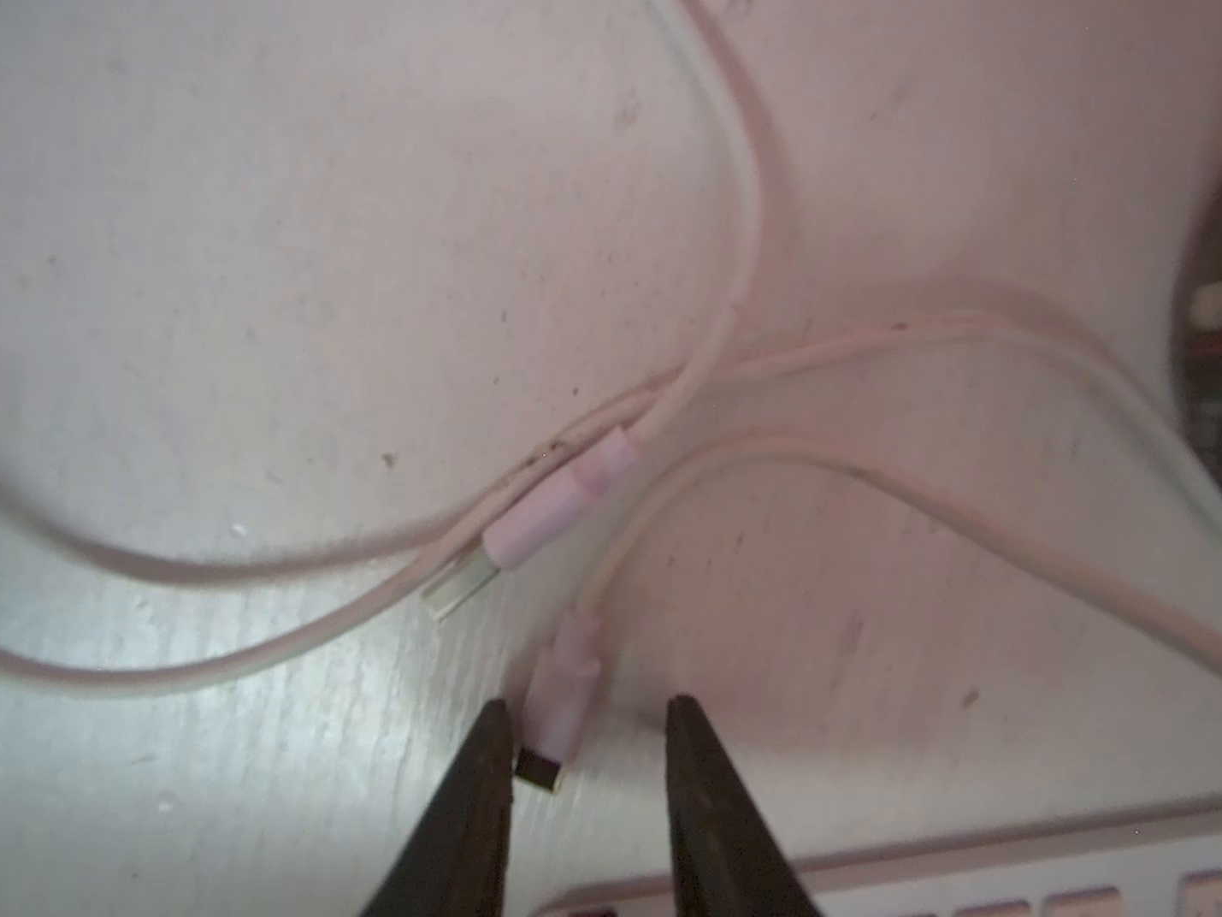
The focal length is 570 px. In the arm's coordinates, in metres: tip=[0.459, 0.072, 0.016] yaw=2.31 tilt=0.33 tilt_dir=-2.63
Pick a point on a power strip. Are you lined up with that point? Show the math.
Power strip: pixel (1202, 865)
Spot straight below the gripper: (599, 721)
Offset right in the image ≈ 0.113 m
Offset up in the image ≈ -0.030 m
Image right, in the arm's axes = (cos(yaw), sin(yaw)) = (cos(2.31), sin(2.31)) = (-0.674, 0.739)
Image up, in the arm's axes = (-sin(yaw), cos(yaw)) = (-0.739, -0.674)
Move = offset right × image right + offset up × image up = 0.113 × (-0.674, 0.739) + (-0.030) × (-0.739, -0.674) = (-0.054, 0.104) m
New position = tip + move = (0.459, 0.072) + (-0.054, 0.104) = (0.405, 0.176) m
Length of the move = √((-0.054)² + 0.104²) = 0.117 m
Lined up (within 0.02 m)? 0.117 ≥ 0.02, so no
